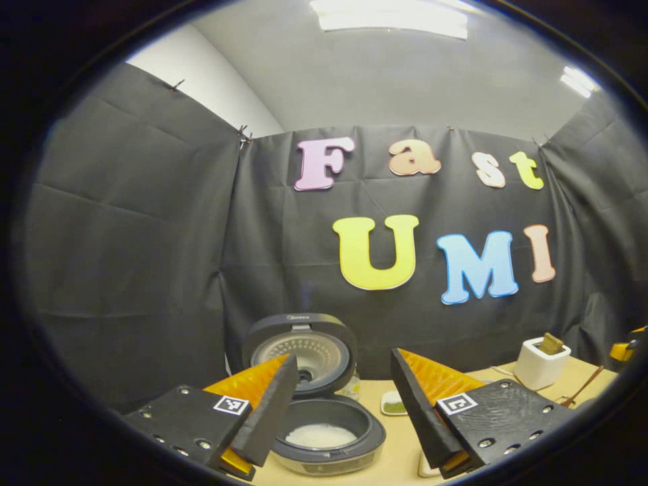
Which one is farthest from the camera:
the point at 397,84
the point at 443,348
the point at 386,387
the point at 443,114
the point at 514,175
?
the point at 443,114

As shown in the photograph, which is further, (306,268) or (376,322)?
(306,268)

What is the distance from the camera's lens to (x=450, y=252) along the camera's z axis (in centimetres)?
77.8

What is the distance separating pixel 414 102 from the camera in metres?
1.985

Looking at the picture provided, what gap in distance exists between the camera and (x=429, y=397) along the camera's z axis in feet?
0.236

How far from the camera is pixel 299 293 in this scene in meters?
0.880

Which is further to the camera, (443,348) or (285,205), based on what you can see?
(285,205)

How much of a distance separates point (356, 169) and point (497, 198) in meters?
0.740

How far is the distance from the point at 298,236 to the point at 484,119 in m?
2.959

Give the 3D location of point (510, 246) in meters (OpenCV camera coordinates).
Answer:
(0.837, 0.017, 0.705)

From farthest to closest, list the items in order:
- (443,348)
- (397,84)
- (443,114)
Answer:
1. (443,114)
2. (397,84)
3. (443,348)

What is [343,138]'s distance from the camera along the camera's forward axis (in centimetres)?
108.9

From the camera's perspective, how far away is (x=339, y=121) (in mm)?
2675

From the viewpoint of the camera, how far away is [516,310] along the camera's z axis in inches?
24.44

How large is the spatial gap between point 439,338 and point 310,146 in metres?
1.261

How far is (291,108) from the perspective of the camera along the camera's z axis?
250.6cm

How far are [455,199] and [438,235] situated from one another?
0.232m

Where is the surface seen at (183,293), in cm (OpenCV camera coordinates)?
(-58.5, 23.3, 73.4)

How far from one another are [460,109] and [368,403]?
3.241 metres

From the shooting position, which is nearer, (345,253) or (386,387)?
(386,387)

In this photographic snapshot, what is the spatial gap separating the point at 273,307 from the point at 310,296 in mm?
178

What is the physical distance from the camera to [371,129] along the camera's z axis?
109.3 centimetres

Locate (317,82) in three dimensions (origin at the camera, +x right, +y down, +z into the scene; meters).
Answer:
(-0.148, -2.239, 1.960)
